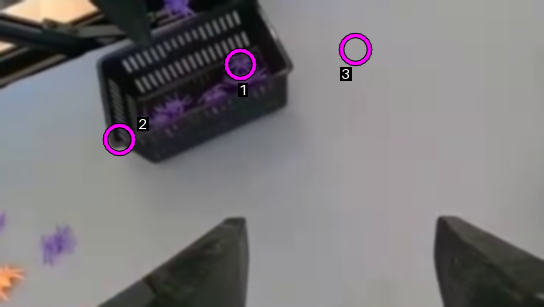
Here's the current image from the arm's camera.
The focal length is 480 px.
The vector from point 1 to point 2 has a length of 14 centimeters.
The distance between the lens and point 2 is 39 centimeters.
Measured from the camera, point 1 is 46 centimeters away.
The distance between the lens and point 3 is 45 centimeters.
